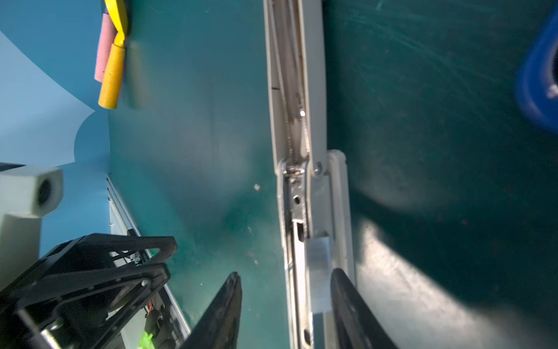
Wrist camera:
Next: pixel (500, 105) or pixel (287, 224), which is closer to the camera?

Pixel (500, 105), it seems.

What's the range from the camera to the staple strip at (317, 265)?

Approximately 10.0 cm.

Roughly how much farther back than pixel (343, 77) is pixel (191, 112)?

Pixel (191, 112) is farther by 11.2 cm.

How far are pixel (343, 77) and the staple strip at (317, 265) from each other?

The distance is about 9.0 cm.

Report the depth value at pixel (524, 239).

Around 7.4 cm.

Give me the depth of pixel (89, 186).

It's roughly 56.8 cm from the lens.

